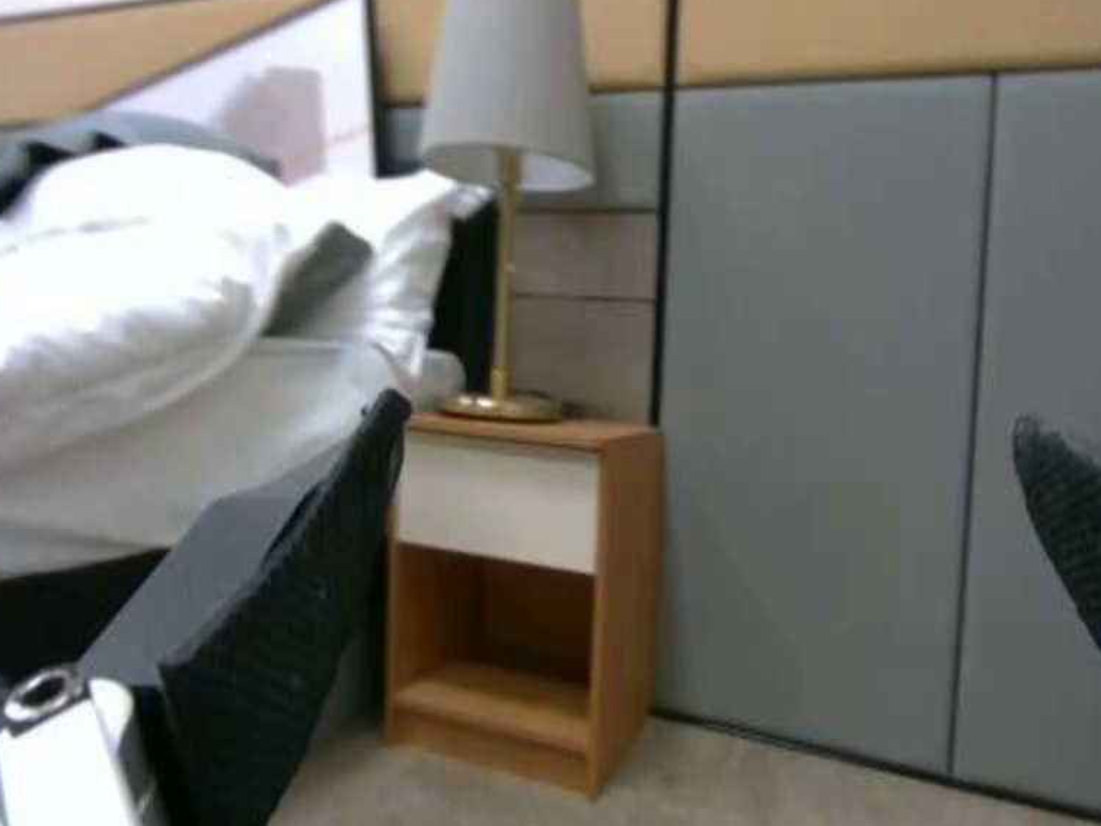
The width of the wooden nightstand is 0.47 metres.
